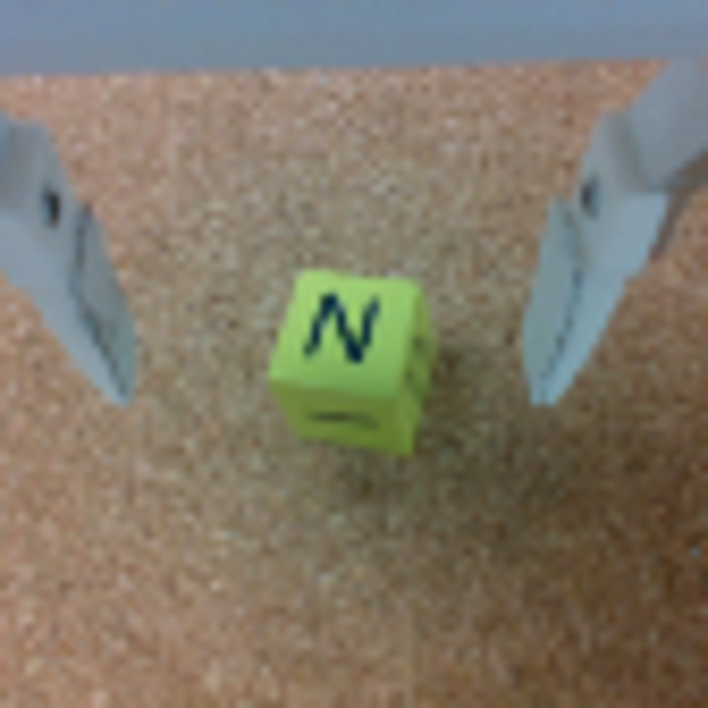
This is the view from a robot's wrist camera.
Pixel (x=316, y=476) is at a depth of 0.249 m.
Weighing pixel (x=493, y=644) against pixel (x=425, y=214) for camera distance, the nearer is pixel (x=493, y=644).
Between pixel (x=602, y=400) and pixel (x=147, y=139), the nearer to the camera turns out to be pixel (x=602, y=400).
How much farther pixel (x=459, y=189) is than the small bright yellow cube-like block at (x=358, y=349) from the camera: 0.065 m.
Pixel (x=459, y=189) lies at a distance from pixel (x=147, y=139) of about 0.120 m.
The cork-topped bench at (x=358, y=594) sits 0.230 m from the camera.
